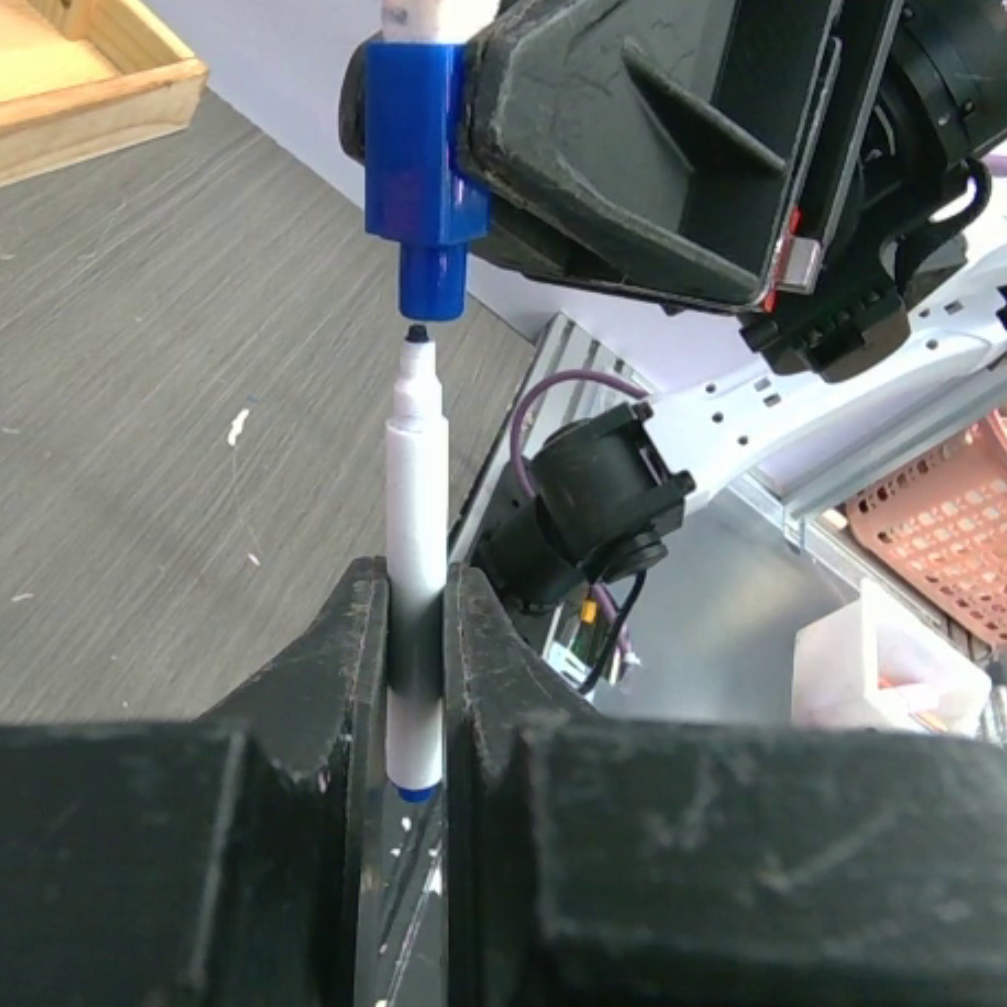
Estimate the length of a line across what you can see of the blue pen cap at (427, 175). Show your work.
Physical size ≈ 3.2 cm
Edges: (427, 45), (427, 319)
Size in the image = 319 - 45 = 274 px
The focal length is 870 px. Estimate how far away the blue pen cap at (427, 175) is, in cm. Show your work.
Distance from the camera = focal length · physical size / size in the image = 870 · 3.2 / 274 = 10.2 cm
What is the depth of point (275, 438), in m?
0.543
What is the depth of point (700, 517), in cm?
74.4
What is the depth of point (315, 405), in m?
0.576
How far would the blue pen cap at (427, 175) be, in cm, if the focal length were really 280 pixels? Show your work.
Distance from the camera = focal length · physical size / size in the image = 280 · 3.2 / 274 = 3.3 cm
